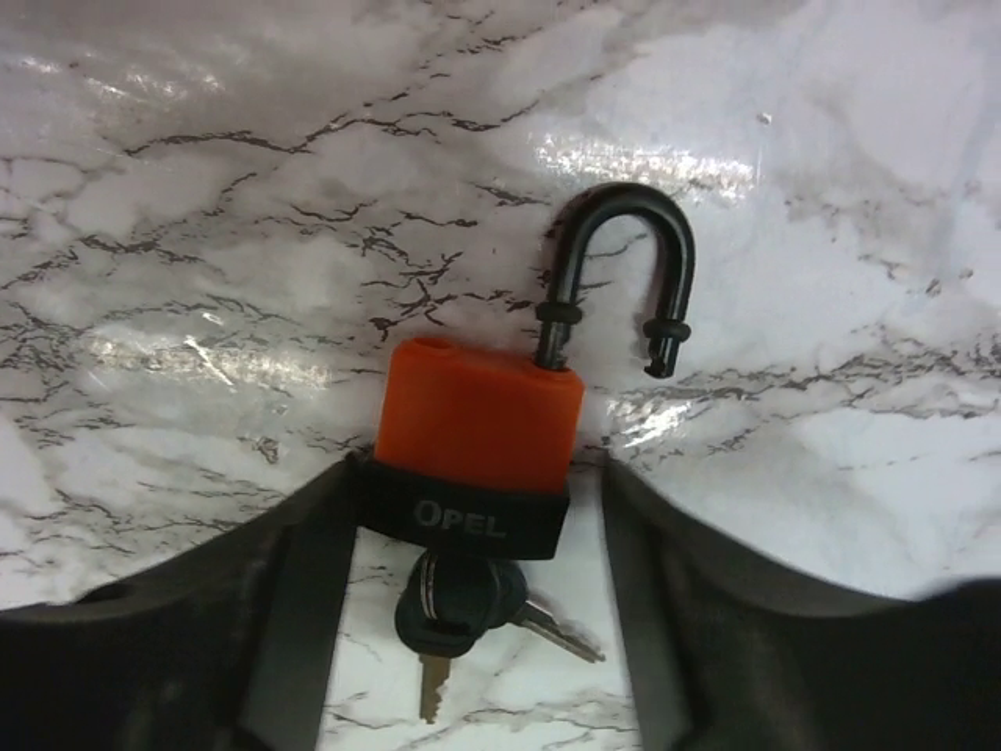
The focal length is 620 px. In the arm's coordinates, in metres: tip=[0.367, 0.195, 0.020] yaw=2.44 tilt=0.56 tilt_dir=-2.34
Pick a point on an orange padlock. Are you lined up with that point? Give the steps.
Orange padlock: at (463, 473)
Spot straight below the gripper: (479, 459)
Gap right in the picture ≈ -0.005 m
Gap up in the picture ≈ 0.005 m (as if seen from straight overhead; perspective puts the point's pixel below the landing spot)
Picture right, in the arm's axes = (cos(yaw), sin(yaw)) = (cos(2.44), sin(2.44)) = (-0.764, 0.645)
Picture up, in the arm's axes = (-sin(yaw), cos(yaw)) = (-0.645, -0.764)
Move = gap right × picture right + gap up × picture up = -0.005 × (-0.764, 0.645) + 0.005 × (-0.645, -0.764) = (0.001, -0.007) m
Goal = tip + move = (0.367, 0.195) + (0.001, -0.007) = (0.368, 0.188) m
Length of the move = √(0.001² + (-0.007)²) = 0.007 m
Lined up (within 0.02 m)? 0.007 < 0.02, so yes
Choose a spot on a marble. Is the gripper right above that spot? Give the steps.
Marble: at (258, 194)
Spot straight below the gripper: (479, 459)
Gap right in the picture ≈ -0.046 m
Gap up in the picture ≈ 0.062 m
Picture right, in the arm's axes = (cos(yaw), sin(yaw)) = (cos(2.44), sin(2.44)) = (-0.764, 0.645)
Picture up, in the arm's axes = (-sin(yaw), cos(yaw)) = (-0.645, -0.764)
Move = gap right × picture right + gap up × picture up = -0.046 × (-0.764, 0.645) + 0.062 × (-0.645, -0.764) = (-0.005, -0.077) m
Goal = tip + move = (0.367, 0.195) + (-0.005, -0.077) = (0.362, 0.118) m
Length of the move = √((-0.005)² + (-0.077)²) = 0.077 m
Lined up (within 0.02 m)? 0.077 ≥ 0.02, so no
